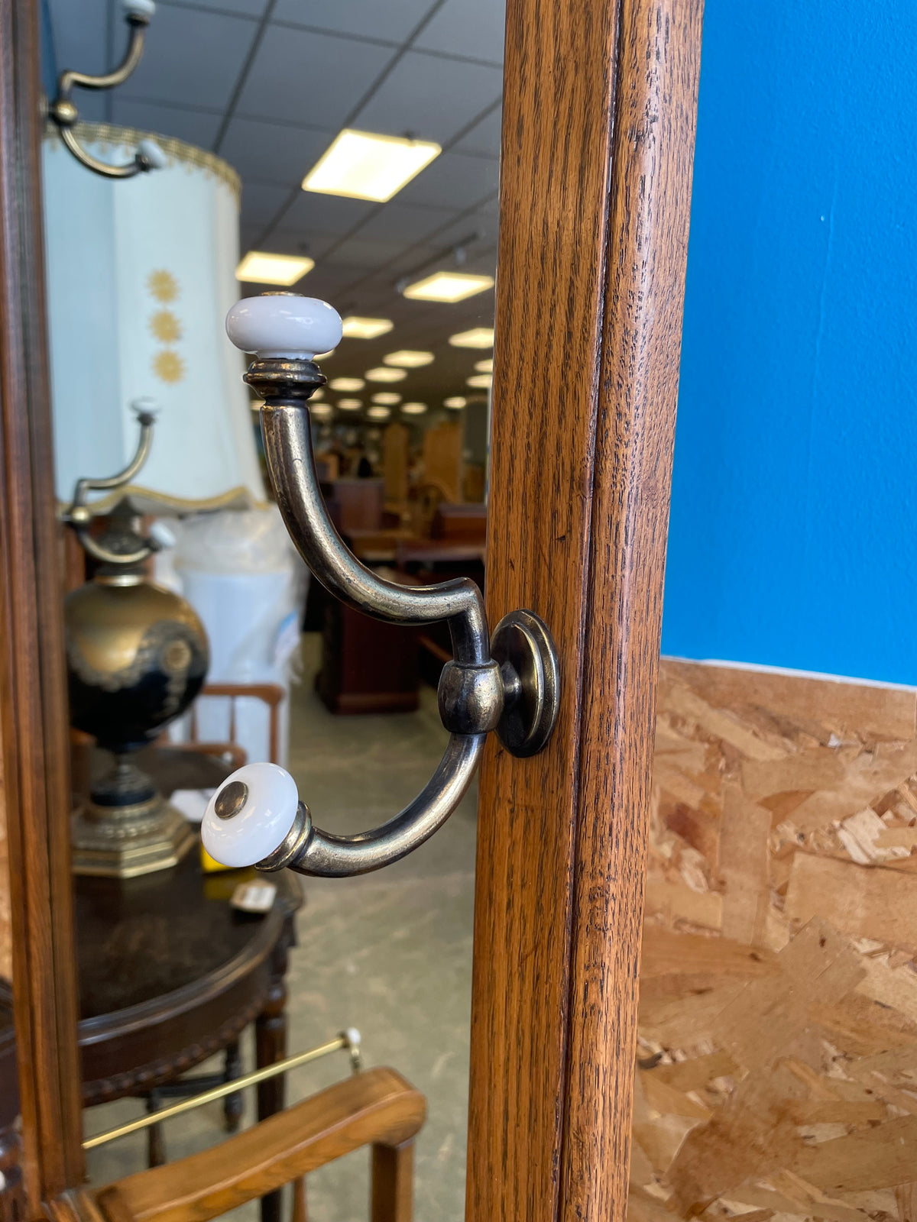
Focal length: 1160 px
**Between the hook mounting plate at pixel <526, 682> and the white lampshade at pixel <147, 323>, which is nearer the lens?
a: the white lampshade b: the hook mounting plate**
b

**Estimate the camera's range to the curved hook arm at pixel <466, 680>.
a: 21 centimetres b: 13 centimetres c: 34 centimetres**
c

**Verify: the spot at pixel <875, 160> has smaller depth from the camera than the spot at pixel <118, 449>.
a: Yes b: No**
a

